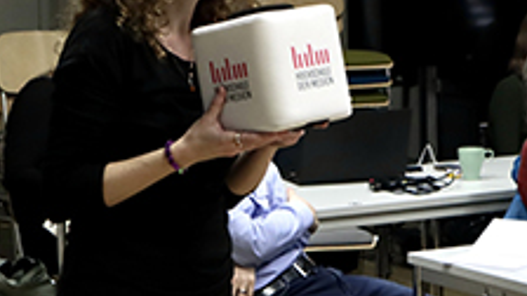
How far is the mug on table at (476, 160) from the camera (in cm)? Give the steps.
Opposite edges: (457, 155), (492, 155)
Real size ≈ 12.4 cm
Apparent size = 492 − 457 = 35 px
Focal length ≈ 1240 px
Distance = focal length × real size / apparent size = 1240 × 12.4 / 35 = 439.3 cm
